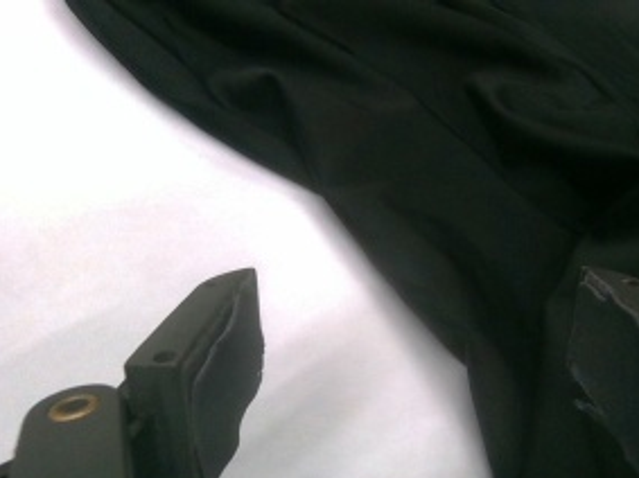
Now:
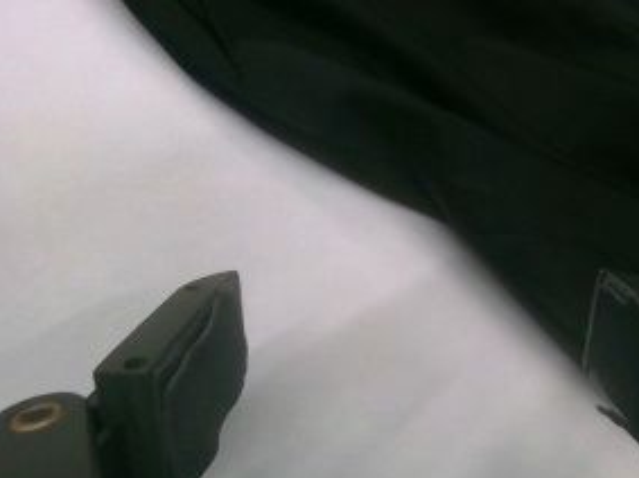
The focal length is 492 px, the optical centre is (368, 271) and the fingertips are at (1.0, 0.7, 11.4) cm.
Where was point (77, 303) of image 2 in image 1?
[65, 315]
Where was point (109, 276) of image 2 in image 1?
[92, 291]
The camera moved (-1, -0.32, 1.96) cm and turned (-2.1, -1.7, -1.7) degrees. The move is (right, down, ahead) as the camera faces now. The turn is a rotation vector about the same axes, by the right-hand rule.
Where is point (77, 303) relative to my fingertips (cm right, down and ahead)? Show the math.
Match in image 1: (65, 315)
Lens distortion: small
With the camera's turn undone = (65, 315) rotated by (2.1, 1.7, 1.7) degrees = (85, 288)
Parallax in y = 288 - 303 = -15 px
Pixels from centre = 288 - 271 = 17 px
Depth = (focal length * move down - pixels from centre * move ahead) / parallax = (492 * (-0.32) - 17 * 1.96) / (-15) = (-157.44 - 33.32) / (-15) = -190.76 / (-15) = 12.7 cm
Right of the camera = (x - centre x) * depth / focal length = (77 - 368) * 12.7 / 492 = -7.5 cm
Down from the camera = (y - centre y) * depth / focal length = (303 - 271) * 12.7 / 492 = 0.8 cm
Offset = (right, down, depth) - fingertips = (-7.5, 0.8, 12.7) - (1.0, 0.7, 11.4) = (-8.5, 0.1, 1.3) cm
Would closing now pinch that exact spot? no
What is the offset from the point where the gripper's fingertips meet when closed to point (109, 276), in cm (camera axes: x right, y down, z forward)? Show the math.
Match in image 1: (92, 291)
Lens distortion: small
With the camera's turn undone = (92, 291) rotated by (2.1, 1.7, 1.7) degrees = (111, 265)
Parallax in y = 265 - 276 = -11 px
Pixels from centre = 265 - 271 = -6 px
Depth = (focal length * move down - pixels from centre * move ahead) / parallax = (492 * (-0.32) - (-6) * 1.96) / (-11) = (-157.44 - (-11.76)) / (-11) = -145.68 / (-11) = 13.2 cm
Right of the camera = (x - centre x) * depth / focal length = (109 - 368) * 13.2 / 492 = -6.9 cm
Down from the camera = (y - centre y) * depth / focal length = (276 - 271) * 13.2 / 492 = 0.1 cm
Offset = (right, down, depth) - fingertips = (-6.9, 0.1, 13.2) - (1.0, 0.7, 11.4) = (-7.9, -0.6, 1.8) cm
Would closing now pinch that exact spot? no
